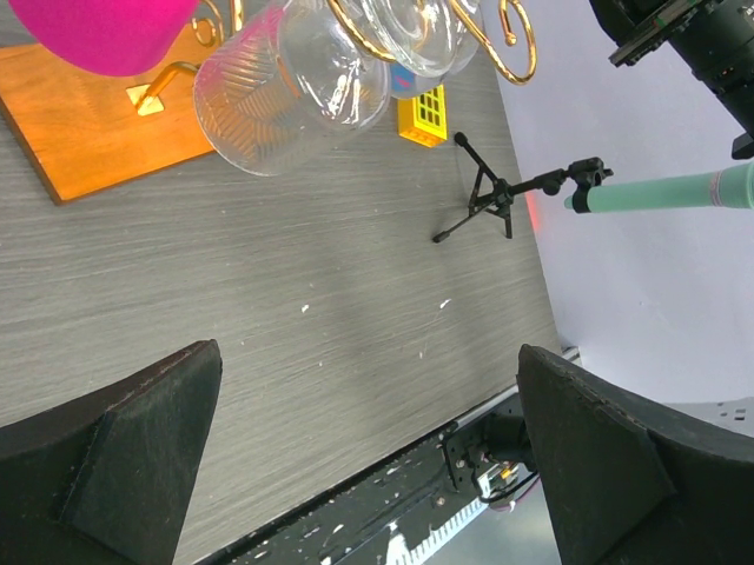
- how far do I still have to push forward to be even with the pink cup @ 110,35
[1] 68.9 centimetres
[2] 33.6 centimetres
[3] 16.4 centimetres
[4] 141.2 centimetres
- [3] 16.4 centimetres
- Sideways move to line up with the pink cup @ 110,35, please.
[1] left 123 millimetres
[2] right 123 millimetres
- [1] left 123 millimetres
